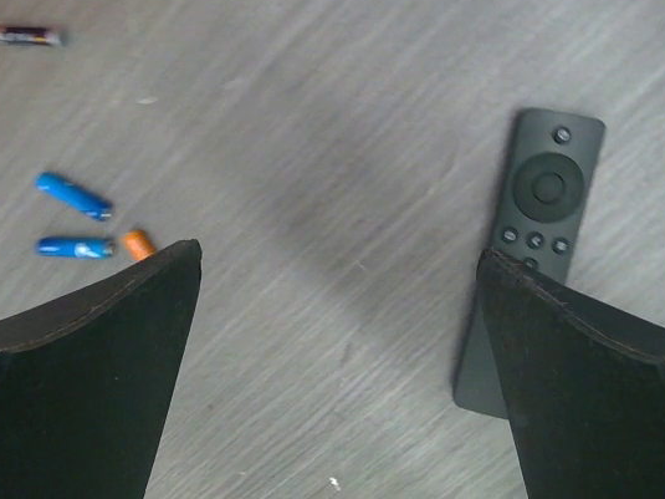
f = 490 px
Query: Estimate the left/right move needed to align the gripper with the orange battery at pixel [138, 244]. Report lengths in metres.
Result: left: 0.110 metres
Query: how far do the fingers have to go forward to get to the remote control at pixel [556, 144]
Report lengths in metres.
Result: approximately 0.081 metres
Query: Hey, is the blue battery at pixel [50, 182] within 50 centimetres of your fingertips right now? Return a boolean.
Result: true
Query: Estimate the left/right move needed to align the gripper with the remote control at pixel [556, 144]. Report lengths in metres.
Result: right: 0.099 metres
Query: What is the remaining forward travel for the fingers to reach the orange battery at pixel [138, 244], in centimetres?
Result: approximately 6.7 centimetres
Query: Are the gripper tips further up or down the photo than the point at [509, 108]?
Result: down
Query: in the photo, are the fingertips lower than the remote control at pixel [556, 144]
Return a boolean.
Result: true
